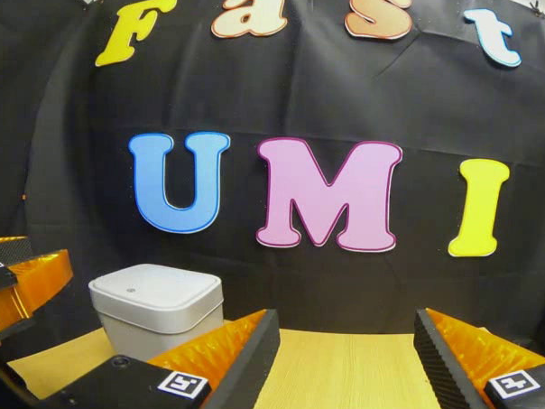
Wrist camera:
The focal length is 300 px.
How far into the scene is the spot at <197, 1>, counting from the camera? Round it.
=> It's roughly 75 cm from the lens.
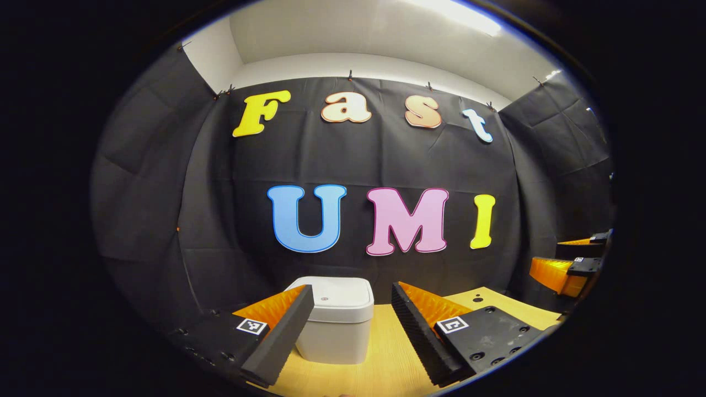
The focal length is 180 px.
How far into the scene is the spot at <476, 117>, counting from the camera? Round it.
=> It's roughly 74 cm from the lens.
